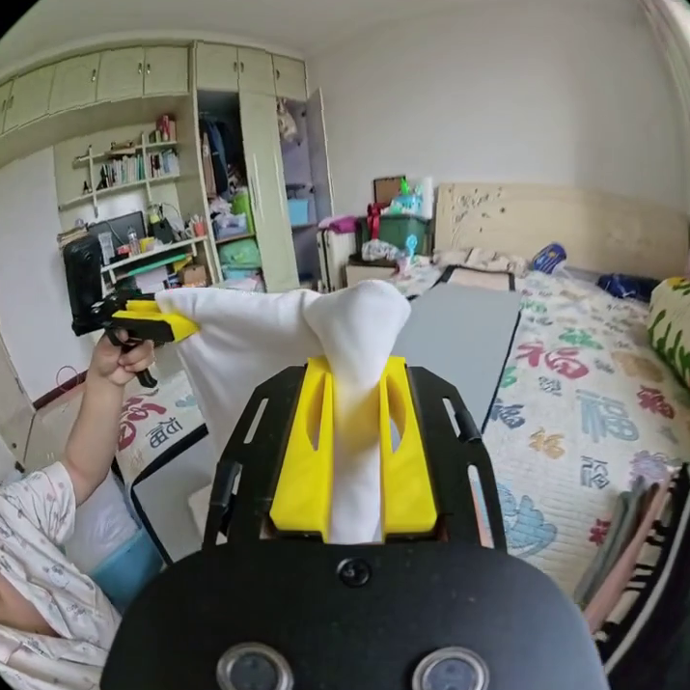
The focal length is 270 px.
The spot at pixel (x=281, y=280): more than 3 m from the lens or not?
1: Yes
2: No
Answer:
1
Determine whether the spot at pixel (x=484, y=264) is positioned farther from the camera than the spot at pixel (x=363, y=264).
1: No
2: Yes
Answer:
1
Need to know how much deeper the spot at pixel (x=338, y=116) is than the spot at pixel (x=444, y=297).
1: 0.3 m
2: 0.6 m
3: 1.4 m
4: 0.1 m
Answer:
3
Find the depth of the spot at pixel (x=223, y=207).
1: 2.9 m
2: 1.2 m
3: 1.9 m
Answer:
1
